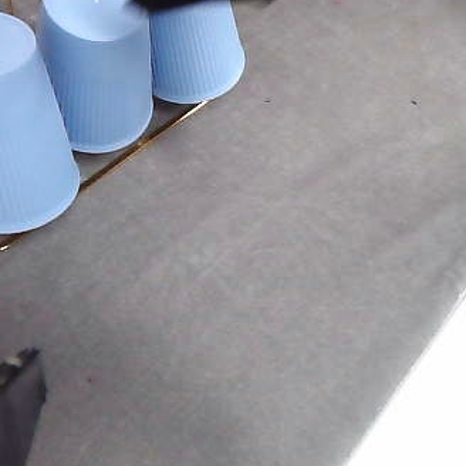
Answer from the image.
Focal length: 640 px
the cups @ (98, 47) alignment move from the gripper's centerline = left by 9.9 cm and up by 2.9 cm
